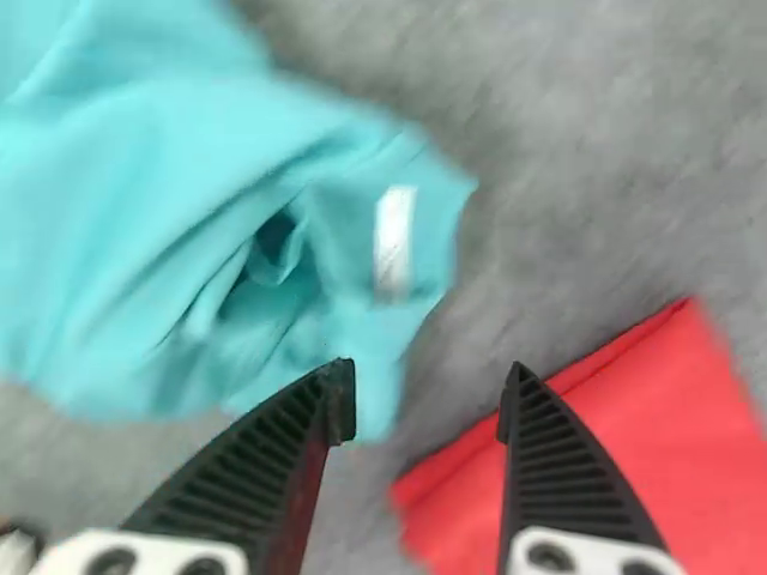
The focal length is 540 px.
Judging from the image, the collar tag is about 4.7 cm long.
The estimated width of the collar tag is 1.5 cm.
The depth of the red shirt is 24.7 cm.
Measured point to point, the collar tag near [392, 237] and the red shirt near [688, 446] are 16.6 cm apart.
